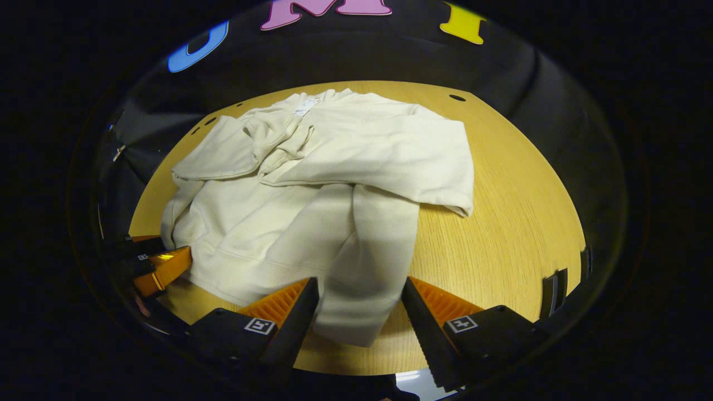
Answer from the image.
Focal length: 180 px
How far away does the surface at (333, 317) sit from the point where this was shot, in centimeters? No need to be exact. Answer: 11
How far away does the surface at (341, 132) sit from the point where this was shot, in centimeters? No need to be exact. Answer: 25
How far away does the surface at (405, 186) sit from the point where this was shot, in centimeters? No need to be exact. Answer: 18
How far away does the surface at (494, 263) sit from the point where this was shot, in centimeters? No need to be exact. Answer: 14
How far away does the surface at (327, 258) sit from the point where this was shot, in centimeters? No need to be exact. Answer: 14
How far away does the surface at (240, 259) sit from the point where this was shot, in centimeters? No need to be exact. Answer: 14
